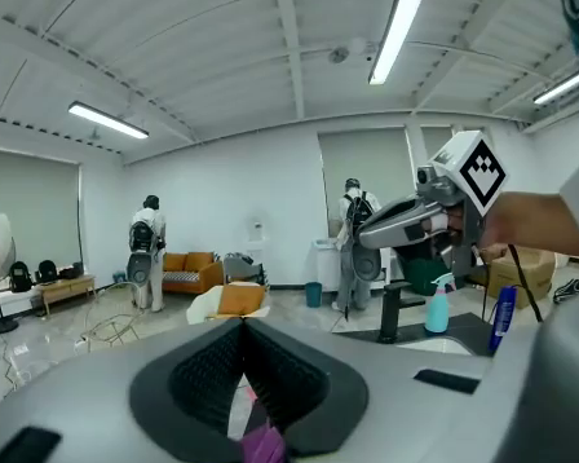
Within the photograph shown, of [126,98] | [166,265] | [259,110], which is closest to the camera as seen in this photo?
[126,98]

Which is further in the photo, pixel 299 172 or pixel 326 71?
pixel 299 172

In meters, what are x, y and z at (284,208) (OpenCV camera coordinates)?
(-0.071, -0.378, 3.272)

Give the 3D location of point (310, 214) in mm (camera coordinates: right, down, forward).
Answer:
(354, -286, 3265)

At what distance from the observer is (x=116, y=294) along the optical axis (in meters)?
2.65

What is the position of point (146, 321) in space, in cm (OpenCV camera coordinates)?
(-177.4, 121.3, 197.9)

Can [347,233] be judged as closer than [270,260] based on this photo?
Yes

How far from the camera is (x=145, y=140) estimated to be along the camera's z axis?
292.2 cm

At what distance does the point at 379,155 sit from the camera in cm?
324.7

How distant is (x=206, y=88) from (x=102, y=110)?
1.58 metres

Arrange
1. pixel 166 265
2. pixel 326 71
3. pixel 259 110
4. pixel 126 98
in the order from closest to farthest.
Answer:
pixel 126 98
pixel 326 71
pixel 259 110
pixel 166 265

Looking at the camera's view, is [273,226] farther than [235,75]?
Yes

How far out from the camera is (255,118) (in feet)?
9.72

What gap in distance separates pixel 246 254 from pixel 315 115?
251.3 cm

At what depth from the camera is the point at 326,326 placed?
215.1cm

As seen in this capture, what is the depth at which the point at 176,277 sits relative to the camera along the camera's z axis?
2.83 metres

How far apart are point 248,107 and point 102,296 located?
417.3cm

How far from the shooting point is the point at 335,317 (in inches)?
91.46

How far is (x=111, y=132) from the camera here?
2265 millimetres

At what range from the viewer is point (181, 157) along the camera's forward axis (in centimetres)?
327.3

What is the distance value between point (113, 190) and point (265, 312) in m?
4.11

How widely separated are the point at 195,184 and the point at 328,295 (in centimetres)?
300.6

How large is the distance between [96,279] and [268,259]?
3510 mm
